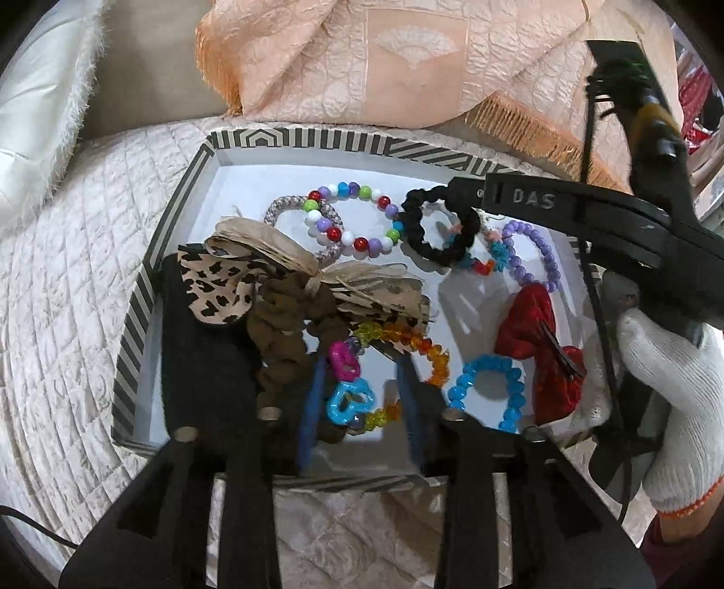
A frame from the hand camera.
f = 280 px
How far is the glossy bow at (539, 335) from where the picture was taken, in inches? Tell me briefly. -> Roughly 6.3 inches.
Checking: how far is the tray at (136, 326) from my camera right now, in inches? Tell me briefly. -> Estimated at 4.5 inches.
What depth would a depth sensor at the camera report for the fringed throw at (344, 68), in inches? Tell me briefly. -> It's roughly 8.3 inches from the lens.
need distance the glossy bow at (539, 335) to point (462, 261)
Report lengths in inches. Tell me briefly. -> I'd say 3.0 inches.
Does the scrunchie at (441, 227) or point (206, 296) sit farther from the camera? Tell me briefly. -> It would be the scrunchie at (441, 227).
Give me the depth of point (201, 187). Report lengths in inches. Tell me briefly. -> Roughly 7.0 inches.
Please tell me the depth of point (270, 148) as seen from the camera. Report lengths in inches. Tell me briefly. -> Roughly 7.7 inches.
